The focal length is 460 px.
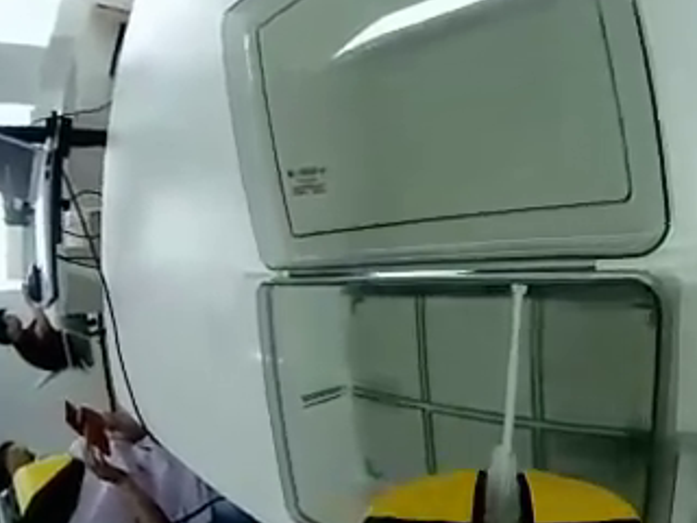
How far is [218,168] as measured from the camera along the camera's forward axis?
0.342 metres

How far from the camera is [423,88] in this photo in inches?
5.25

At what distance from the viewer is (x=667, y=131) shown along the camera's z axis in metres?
0.117

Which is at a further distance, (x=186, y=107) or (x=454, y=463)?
(x=186, y=107)

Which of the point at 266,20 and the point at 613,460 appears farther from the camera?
the point at 266,20

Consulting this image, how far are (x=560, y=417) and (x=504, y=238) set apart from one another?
0.075 m

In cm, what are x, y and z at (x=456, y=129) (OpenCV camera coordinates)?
(3.1, -3.9, 12.9)

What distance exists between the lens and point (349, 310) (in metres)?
0.227

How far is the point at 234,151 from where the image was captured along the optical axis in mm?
324

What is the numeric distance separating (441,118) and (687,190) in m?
0.082

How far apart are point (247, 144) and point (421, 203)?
0.093m

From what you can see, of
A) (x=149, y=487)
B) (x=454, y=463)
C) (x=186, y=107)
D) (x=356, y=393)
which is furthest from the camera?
(x=149, y=487)

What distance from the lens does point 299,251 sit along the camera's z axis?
0.639 ft

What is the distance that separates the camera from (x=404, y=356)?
0.663ft

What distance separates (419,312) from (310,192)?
2.68 inches

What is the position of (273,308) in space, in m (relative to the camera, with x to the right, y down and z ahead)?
(-0.034, 0.020, 0.203)

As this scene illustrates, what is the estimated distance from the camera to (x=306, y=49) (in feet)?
0.532

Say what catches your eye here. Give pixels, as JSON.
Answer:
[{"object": "clear plastic hinged box", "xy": [460, 391]}, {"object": "thin translucent divider", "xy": [510, 369]}]
